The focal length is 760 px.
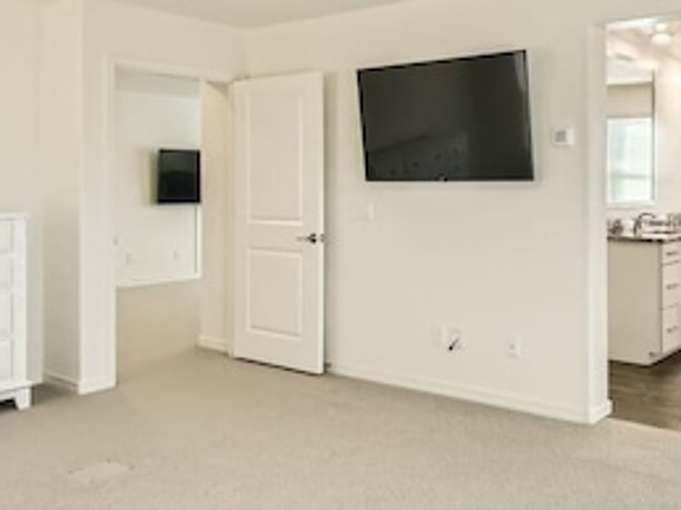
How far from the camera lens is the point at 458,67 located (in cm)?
417

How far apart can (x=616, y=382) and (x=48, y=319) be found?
360cm

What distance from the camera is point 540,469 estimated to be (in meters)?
3.32

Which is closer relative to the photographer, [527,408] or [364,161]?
[527,408]

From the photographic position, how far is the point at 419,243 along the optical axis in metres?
4.65

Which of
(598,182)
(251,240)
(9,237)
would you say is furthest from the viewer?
(251,240)

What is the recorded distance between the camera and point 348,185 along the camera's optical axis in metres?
5.06

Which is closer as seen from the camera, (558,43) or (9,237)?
(558,43)

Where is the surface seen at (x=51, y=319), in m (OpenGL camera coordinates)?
(-1.73, -0.38, -5.24)

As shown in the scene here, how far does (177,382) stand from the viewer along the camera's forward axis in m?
5.18

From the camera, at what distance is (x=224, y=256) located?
6.10 m

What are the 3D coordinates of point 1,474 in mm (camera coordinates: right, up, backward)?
(-1403, -927, -3713)

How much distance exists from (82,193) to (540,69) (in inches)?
110

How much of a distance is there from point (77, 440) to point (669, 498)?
9.24 feet

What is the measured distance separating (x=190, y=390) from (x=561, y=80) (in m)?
2.89

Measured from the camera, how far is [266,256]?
545cm

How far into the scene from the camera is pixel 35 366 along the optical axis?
207 inches

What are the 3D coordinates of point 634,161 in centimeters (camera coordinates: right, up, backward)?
(264, 83, -643)

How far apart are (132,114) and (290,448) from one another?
23.0ft

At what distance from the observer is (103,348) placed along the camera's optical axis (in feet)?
16.7

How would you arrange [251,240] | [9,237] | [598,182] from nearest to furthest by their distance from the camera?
[598,182] → [9,237] → [251,240]

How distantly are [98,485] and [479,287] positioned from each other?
6.92ft
